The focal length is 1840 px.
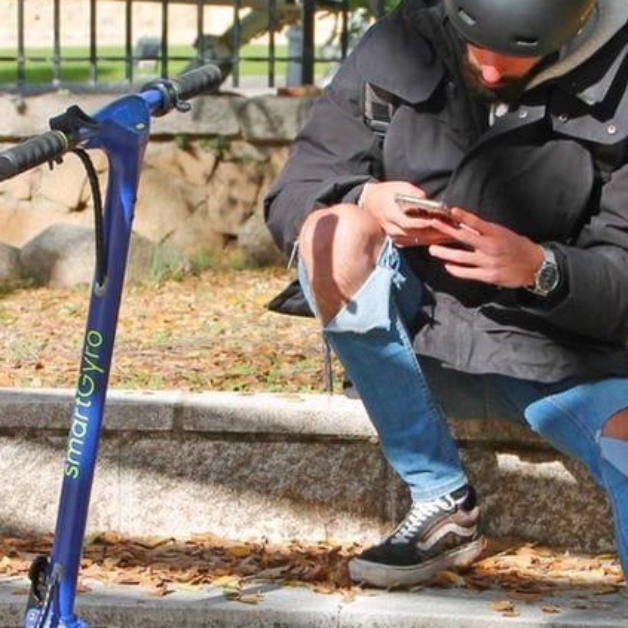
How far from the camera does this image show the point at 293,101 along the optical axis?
8.51 metres

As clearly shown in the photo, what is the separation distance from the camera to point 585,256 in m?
3.65

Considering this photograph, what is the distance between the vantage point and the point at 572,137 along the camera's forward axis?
150 inches

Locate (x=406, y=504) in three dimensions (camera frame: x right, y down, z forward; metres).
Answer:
(0.22, 0.45, 4.30)

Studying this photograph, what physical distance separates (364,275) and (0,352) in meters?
2.29

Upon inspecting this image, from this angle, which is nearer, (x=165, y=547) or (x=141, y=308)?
(x=165, y=547)

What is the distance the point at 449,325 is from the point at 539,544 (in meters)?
0.66

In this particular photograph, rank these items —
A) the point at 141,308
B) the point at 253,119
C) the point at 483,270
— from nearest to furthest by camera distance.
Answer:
the point at 483,270
the point at 141,308
the point at 253,119

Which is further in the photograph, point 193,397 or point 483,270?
point 193,397

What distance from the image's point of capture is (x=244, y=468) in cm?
434

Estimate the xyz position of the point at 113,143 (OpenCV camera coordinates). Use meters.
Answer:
(-0.35, -0.30, 3.25)

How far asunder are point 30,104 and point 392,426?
4.94 metres

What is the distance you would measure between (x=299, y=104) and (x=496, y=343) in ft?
15.7

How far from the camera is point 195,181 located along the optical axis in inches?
335

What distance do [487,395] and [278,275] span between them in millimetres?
3902

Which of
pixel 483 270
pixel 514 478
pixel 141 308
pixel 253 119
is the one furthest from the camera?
pixel 253 119

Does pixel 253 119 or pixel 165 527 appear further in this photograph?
pixel 253 119

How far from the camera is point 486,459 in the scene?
426 cm

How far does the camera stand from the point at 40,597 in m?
3.30

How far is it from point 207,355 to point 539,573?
6.24 ft

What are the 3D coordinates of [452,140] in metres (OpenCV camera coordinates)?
(0.29, -0.37, 3.93)

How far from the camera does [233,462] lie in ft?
14.2

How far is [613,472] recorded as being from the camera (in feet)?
11.9
